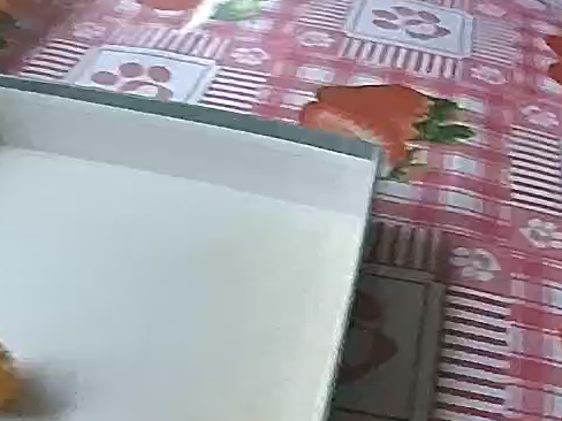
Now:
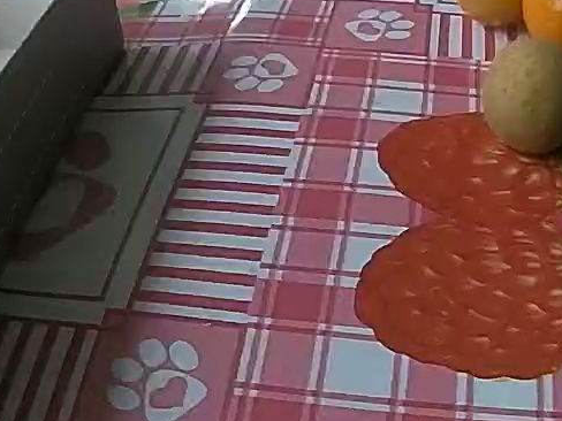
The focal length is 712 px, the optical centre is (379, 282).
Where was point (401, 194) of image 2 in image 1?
out of view
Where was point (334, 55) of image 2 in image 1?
[519, 256]
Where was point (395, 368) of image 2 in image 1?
out of view
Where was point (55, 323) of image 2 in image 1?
out of view
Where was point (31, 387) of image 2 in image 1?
out of view
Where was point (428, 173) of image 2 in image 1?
out of view
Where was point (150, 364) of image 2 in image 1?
out of view
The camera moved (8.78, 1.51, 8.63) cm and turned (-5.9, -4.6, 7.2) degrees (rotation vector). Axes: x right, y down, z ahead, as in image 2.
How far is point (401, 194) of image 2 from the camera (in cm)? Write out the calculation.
Match in image 1: out of view, so can't triangulate
Depth by eye: about 15.6 cm
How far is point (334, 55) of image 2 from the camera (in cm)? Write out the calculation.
Match in image 1: (519, 256)
Lens distortion: too large to triangulate
Depth by eye: about 18.9 cm
